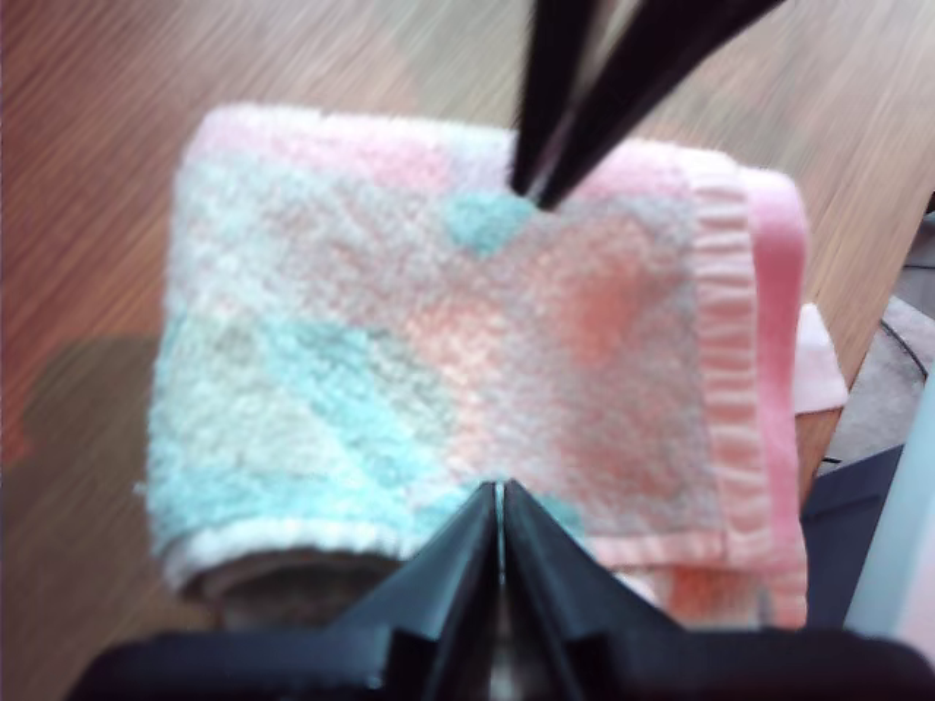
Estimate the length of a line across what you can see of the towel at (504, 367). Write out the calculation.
Real span ≈ 12.7 cm
Opposite edges: (162, 348), (790, 383)
Apparent span = sqrt((790 - 162)^2 + (383 - 348)^2) = 629 px
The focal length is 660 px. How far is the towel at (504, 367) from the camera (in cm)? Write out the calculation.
Depth = focal length * real span / apparent span = 660 * 12.7 / 629 = 13.3 cm
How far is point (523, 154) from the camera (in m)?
0.097
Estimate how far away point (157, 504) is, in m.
0.105
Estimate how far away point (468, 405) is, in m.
0.135
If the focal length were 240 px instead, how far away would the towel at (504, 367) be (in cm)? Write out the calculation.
Depth = focal length * real span / apparent span = 240 * 12.7 / 629 = 4.8 cm
